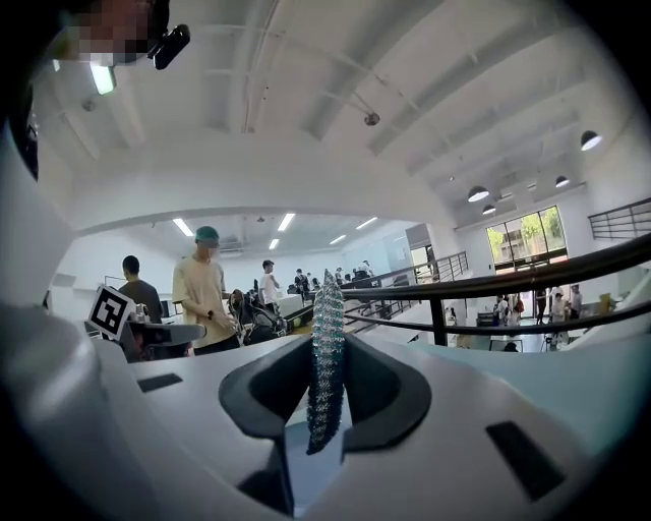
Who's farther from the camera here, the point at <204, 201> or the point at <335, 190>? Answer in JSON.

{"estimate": "point at <335, 190>"}

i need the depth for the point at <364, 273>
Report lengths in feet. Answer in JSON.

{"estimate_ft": 13.4}

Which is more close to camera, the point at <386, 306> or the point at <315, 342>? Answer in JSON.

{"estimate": "point at <315, 342>"}

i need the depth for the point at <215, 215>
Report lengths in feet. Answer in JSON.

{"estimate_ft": 5.5}

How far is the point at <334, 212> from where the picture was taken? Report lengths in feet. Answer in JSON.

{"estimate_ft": 8.3}

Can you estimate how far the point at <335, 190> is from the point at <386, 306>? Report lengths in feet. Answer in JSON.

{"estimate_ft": 7.5}

